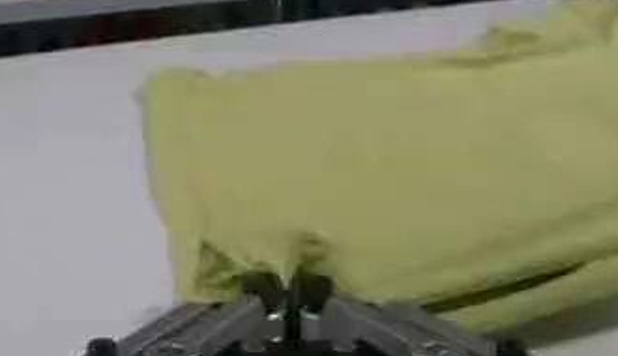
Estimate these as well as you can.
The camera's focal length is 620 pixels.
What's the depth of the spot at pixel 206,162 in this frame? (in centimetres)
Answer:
33.9 cm.
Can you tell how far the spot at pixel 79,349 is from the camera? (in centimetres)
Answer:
22.2 cm.
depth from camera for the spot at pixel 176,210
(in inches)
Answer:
11.7 in.
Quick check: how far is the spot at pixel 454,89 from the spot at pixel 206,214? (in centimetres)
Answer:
20.7 cm.
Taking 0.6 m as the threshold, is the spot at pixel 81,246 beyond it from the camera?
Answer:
No.
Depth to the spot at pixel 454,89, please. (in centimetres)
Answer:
42.1 cm.
